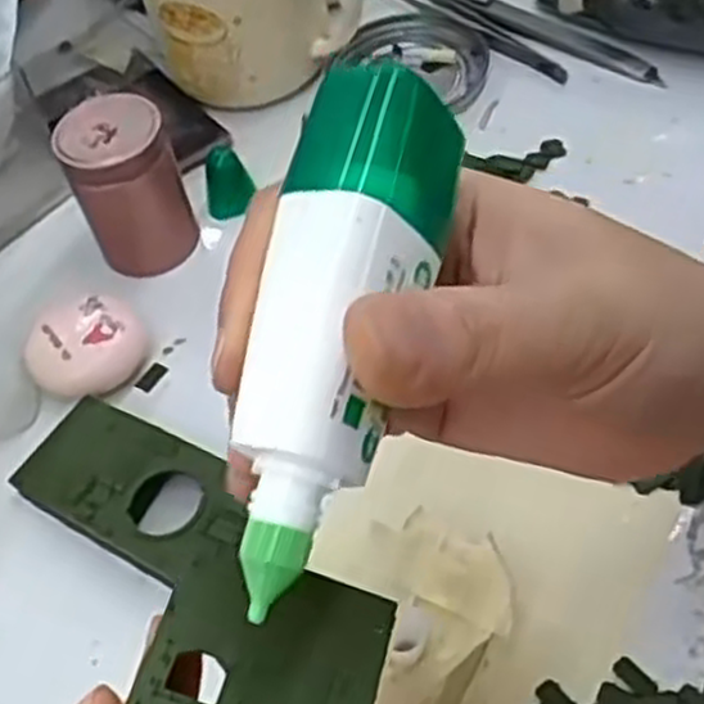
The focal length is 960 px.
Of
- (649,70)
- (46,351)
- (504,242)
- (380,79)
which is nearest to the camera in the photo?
(380,79)

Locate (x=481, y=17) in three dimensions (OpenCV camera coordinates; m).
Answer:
(0.067, -0.172, 0.503)

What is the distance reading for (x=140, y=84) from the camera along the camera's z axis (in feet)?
1.664

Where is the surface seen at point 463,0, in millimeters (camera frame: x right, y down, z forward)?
(58, -184, 512)

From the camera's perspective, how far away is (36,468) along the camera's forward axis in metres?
0.360

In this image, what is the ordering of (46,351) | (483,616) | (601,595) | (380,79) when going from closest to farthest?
(380,79), (483,616), (601,595), (46,351)

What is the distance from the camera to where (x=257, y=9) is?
44.6 cm

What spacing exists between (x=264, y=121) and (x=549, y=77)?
14.3cm

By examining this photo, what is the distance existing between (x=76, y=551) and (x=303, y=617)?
0.578 ft

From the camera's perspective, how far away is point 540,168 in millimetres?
440

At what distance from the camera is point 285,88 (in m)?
0.484

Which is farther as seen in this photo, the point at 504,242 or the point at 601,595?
the point at 601,595

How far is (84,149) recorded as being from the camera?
38.5 cm

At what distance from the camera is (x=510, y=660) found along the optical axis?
30.1cm

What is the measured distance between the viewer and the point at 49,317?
0.390m

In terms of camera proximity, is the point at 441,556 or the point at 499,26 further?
the point at 499,26

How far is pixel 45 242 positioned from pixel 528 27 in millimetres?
264

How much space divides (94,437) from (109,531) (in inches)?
1.72

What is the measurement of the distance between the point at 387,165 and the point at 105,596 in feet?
0.719

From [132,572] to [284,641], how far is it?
6.40 inches

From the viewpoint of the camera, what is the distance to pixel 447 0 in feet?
1.688

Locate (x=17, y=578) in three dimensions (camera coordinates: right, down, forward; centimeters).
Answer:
(-12.0, 8.1, 34.1)

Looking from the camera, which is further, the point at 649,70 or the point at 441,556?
the point at 649,70
